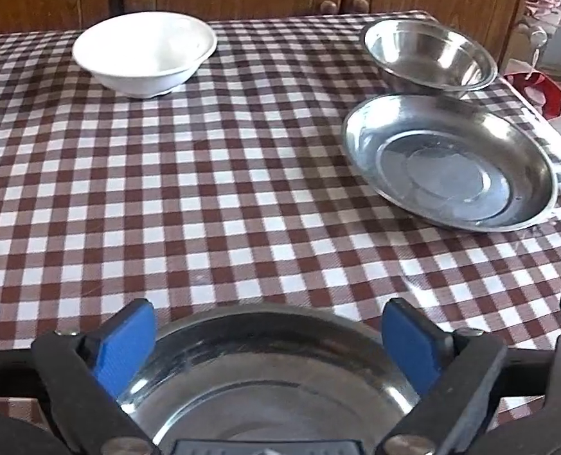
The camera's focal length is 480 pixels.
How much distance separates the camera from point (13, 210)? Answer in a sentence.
From the viewpoint of this photo, point (13, 210) is 351 mm away.
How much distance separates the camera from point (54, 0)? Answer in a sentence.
From the viewpoint of this photo, point (54, 0) is 681 mm away.
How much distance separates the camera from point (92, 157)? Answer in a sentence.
From the viewpoint of this photo, point (92, 157) is 401 mm away.
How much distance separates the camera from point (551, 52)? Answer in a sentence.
From the viewpoint of this photo, point (551, 52) is 1653 mm away.
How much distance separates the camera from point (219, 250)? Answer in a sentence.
From the viewpoint of this photo, point (219, 250) is 345 mm away.
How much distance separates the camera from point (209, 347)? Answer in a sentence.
From the viewpoint of this photo, point (209, 347) is 273 mm away.
